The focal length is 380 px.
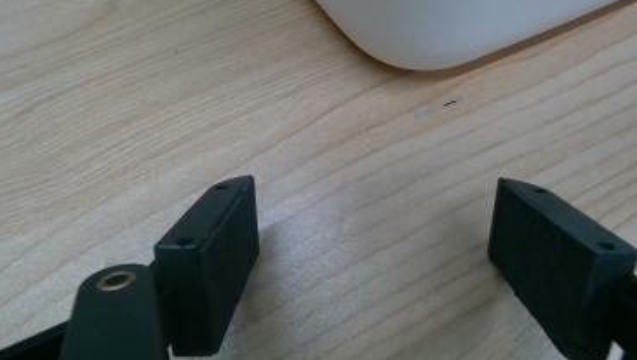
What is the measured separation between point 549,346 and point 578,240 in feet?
0.16

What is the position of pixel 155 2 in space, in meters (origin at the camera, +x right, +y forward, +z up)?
(-0.069, 0.163, 0.075)

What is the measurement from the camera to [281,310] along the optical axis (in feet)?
0.33

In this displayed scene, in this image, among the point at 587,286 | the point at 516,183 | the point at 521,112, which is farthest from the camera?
the point at 521,112

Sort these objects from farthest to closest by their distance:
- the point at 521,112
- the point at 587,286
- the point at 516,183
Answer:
the point at 521,112 → the point at 516,183 → the point at 587,286

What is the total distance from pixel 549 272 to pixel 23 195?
0.14 m

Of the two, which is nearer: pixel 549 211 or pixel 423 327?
pixel 549 211

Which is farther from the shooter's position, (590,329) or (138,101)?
(138,101)

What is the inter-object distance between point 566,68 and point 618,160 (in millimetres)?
42

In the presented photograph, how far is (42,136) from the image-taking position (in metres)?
0.13

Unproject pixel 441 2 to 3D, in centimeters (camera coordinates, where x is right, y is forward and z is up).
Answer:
(3.6, 10.9, 5.2)

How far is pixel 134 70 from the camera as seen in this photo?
0.14 metres

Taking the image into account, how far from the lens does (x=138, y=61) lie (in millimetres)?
146

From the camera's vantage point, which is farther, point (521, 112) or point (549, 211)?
point (521, 112)

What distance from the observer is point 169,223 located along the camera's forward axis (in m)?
0.11

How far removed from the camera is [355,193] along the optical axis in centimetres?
11.6

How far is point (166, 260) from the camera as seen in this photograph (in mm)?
66

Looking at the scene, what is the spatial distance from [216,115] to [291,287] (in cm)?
6.5

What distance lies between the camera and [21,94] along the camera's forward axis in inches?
5.48

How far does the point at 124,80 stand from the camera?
141mm

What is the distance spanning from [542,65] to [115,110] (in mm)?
157

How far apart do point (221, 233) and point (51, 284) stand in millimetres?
65

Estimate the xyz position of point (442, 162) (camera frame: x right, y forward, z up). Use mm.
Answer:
(40, 121, 6)
